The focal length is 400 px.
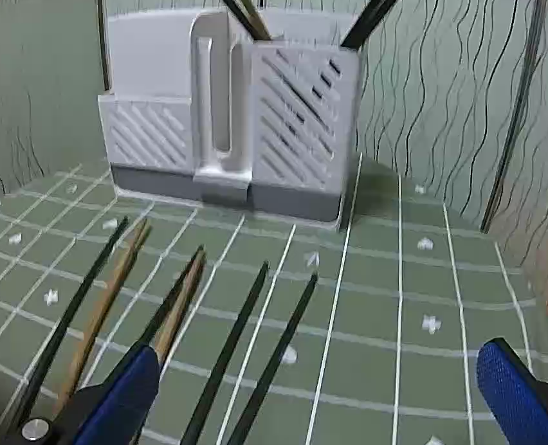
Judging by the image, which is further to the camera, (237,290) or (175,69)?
(175,69)

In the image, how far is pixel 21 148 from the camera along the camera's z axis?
2.448 feet

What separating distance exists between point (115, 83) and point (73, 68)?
60.0cm

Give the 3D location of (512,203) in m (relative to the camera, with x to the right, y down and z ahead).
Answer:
(0.393, -0.035, 0.569)

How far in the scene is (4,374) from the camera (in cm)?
22.0

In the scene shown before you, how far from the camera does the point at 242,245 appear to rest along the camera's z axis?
0.340 m

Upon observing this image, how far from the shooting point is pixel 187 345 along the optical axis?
0.826 feet

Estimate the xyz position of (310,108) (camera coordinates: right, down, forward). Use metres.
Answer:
(0.028, -0.089, 0.299)

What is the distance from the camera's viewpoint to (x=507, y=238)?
23.62 inches

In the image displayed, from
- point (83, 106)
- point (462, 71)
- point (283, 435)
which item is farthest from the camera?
point (83, 106)

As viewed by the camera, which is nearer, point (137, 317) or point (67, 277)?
point (137, 317)

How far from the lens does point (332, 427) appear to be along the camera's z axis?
8.02 inches

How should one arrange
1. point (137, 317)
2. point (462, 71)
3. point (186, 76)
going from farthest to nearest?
point (462, 71)
point (186, 76)
point (137, 317)

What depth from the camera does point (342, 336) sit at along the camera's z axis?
0.848ft

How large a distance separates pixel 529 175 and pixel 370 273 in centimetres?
40.9

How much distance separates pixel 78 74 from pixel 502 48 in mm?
887

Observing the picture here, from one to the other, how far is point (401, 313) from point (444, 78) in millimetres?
432

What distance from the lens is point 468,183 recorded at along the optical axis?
608mm

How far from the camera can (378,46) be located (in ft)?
1.876

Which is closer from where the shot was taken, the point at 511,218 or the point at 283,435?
the point at 283,435

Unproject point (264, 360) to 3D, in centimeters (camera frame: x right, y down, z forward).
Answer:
(-0.7, 8.8, 24.2)

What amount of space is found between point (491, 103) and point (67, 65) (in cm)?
88.1

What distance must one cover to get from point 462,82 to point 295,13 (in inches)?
13.25
